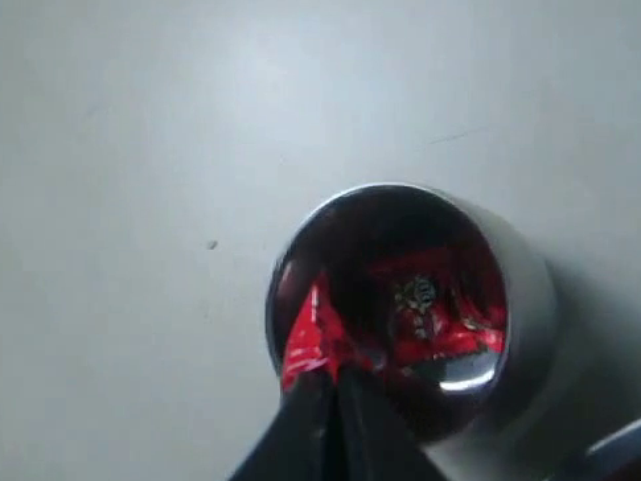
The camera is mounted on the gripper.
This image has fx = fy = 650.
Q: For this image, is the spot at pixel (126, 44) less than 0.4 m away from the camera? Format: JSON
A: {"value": true}
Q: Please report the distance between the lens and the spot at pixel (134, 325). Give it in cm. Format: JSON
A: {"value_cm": 29.9}
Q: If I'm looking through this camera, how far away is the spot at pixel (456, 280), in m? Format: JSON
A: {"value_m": 0.198}
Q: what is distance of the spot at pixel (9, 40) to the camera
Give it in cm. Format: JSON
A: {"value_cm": 36.9}
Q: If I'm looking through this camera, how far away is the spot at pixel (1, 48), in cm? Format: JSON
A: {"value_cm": 37.1}
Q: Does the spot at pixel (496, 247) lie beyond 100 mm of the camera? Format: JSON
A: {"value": true}
